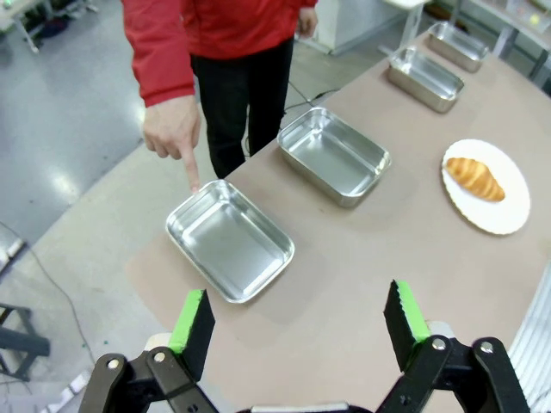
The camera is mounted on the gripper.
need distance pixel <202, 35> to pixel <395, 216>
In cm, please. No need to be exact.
I get 62 centimeters.
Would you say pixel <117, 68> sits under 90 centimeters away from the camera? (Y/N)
N.
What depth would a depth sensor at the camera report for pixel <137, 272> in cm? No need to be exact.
The camera is 49 centimeters from pixel <137, 272>.
